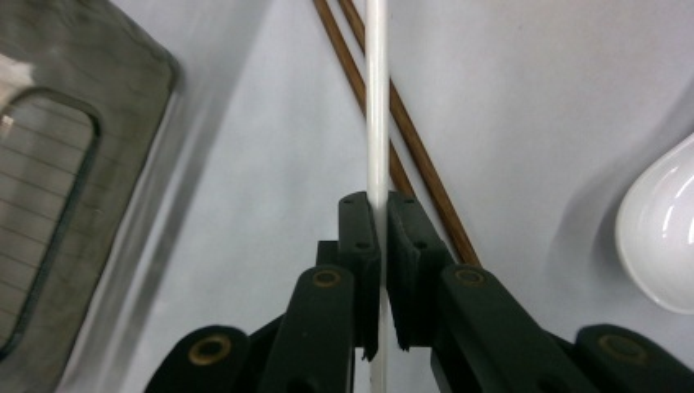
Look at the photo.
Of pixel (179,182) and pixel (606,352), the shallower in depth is pixel (606,352).
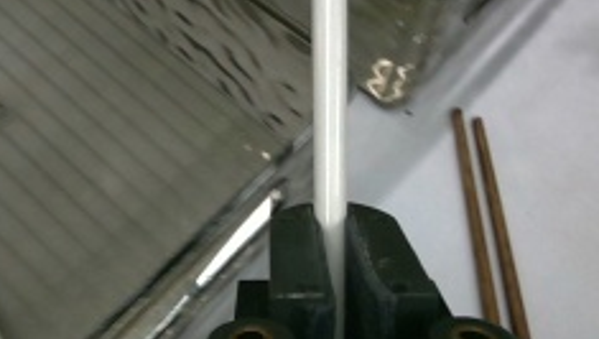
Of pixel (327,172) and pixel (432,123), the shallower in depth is pixel (327,172).
